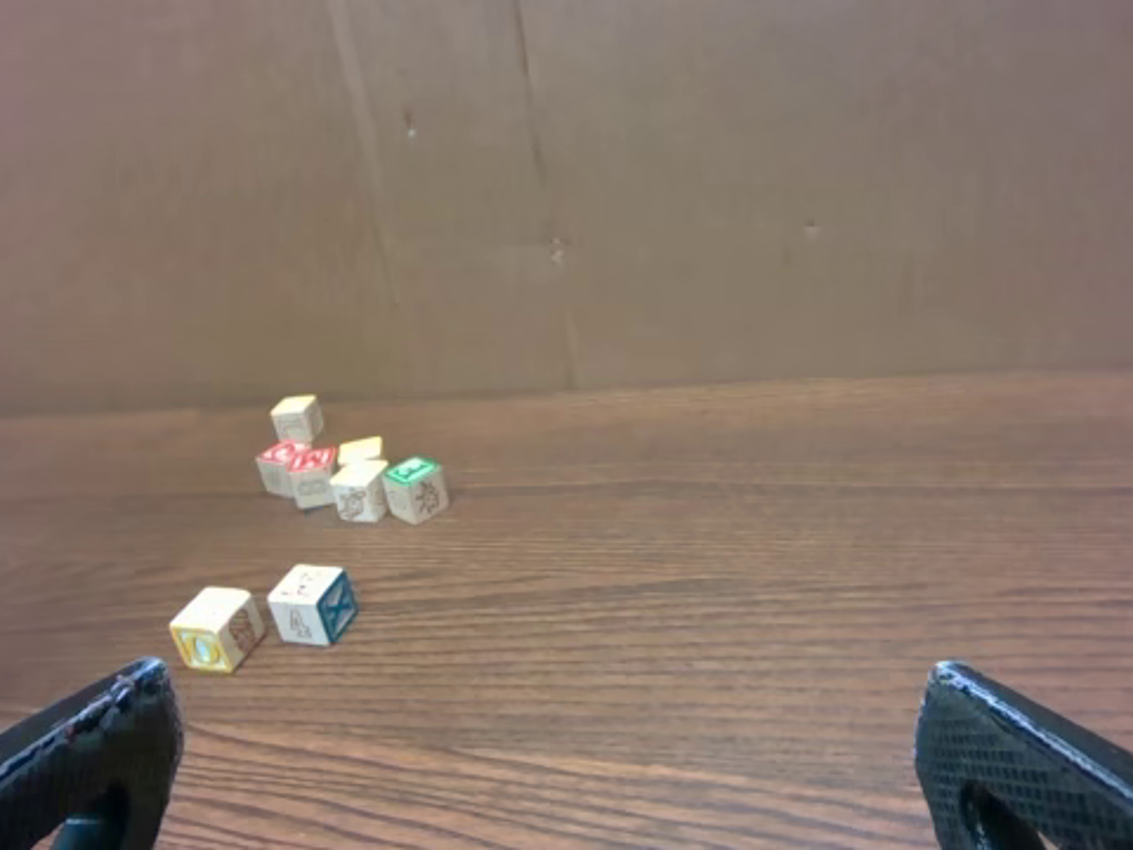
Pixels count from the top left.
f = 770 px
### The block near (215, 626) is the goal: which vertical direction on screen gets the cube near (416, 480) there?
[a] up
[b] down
b

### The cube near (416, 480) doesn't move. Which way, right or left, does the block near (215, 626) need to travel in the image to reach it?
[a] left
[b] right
b

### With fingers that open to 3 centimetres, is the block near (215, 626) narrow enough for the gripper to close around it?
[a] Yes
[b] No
b

